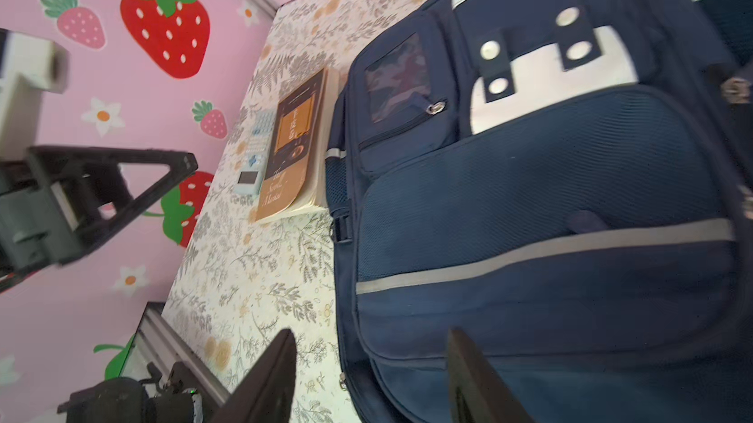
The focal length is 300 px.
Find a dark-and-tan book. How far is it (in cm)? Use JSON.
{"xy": [292, 187], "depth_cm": 40.8}
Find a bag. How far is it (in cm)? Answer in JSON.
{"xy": [566, 163], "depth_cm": 19.2}
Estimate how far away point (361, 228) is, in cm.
28.0
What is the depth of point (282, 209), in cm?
40.9
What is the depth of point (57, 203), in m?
0.154
